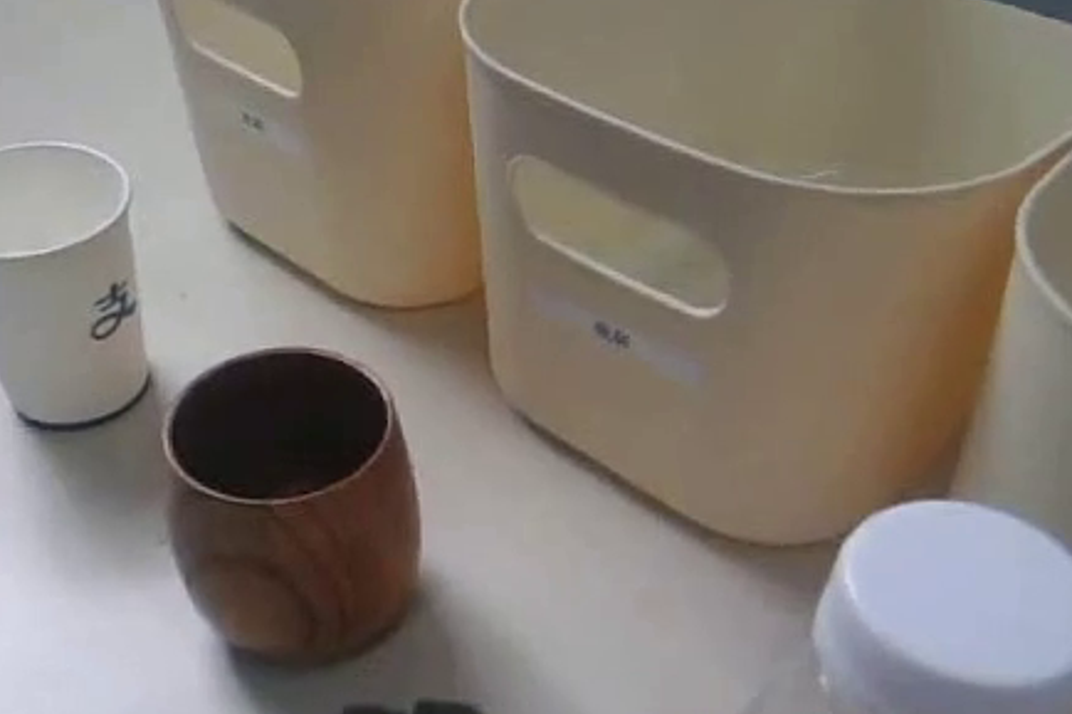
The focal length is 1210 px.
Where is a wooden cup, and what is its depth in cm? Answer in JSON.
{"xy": [292, 505], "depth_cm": 31.6}
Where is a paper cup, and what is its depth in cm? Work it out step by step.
Pixel: (23, 223)
Edge pixels: (15, 147), (42, 425)
Span in pixels = sqrt((42 - 15)^2 + (425 - 147)^2) = 279 px
True span: about 10.1 cm
Depth = focal length * true span / span in pixels = 1210 * 10.1 / 279 = 43.8 cm
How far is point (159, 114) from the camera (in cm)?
63.5
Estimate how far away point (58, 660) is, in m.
0.381
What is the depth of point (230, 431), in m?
0.369
